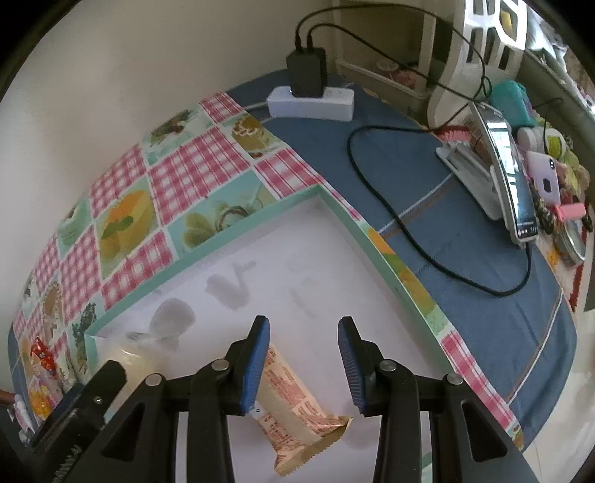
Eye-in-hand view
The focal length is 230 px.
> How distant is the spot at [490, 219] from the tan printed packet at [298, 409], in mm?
258 millimeters
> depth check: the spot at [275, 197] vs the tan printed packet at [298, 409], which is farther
the spot at [275, 197]
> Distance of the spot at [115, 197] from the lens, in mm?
250 millimeters
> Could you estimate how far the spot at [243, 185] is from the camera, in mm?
227 millimeters
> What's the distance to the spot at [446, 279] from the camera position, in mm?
169 millimeters
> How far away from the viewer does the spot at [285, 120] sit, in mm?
266 millimeters
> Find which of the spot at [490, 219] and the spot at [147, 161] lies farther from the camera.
the spot at [147, 161]
